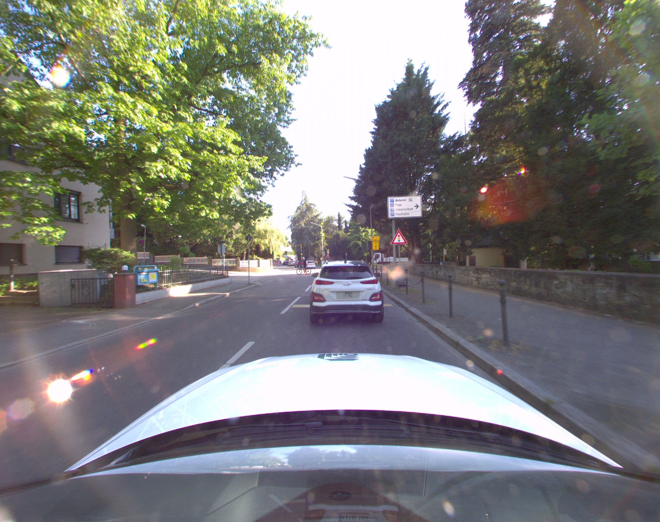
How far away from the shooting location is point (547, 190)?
9.60 metres

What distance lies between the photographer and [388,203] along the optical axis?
13.8 m

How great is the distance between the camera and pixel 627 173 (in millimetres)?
8225

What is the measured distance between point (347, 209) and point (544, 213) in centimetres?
1739

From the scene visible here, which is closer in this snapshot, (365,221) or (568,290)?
(568,290)

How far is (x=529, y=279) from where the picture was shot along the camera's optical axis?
302 inches

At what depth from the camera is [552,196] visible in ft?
31.5

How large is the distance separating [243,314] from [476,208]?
13.5 metres

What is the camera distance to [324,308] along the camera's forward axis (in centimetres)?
551

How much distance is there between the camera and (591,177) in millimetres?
8992

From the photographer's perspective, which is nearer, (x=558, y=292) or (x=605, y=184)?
(x=558, y=292)

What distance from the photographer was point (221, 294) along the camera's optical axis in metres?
11.9

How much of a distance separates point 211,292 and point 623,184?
17.0 m

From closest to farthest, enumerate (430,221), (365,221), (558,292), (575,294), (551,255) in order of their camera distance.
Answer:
(575,294) → (558,292) → (551,255) → (430,221) → (365,221)

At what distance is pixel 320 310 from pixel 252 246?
3623cm

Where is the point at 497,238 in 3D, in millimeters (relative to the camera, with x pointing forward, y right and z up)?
(14980, 9867, 1231)

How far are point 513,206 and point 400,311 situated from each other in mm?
8254

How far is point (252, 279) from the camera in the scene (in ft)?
70.8

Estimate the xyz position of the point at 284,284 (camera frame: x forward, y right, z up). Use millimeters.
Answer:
(16784, -3399, -1656)

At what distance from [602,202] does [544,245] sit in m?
3.69

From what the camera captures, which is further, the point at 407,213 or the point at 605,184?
the point at 407,213

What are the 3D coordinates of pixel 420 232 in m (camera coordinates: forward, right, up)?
(22.48, 7.79, 2.43)

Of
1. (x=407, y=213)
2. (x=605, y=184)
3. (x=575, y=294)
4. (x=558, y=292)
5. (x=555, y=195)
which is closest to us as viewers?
(x=575, y=294)
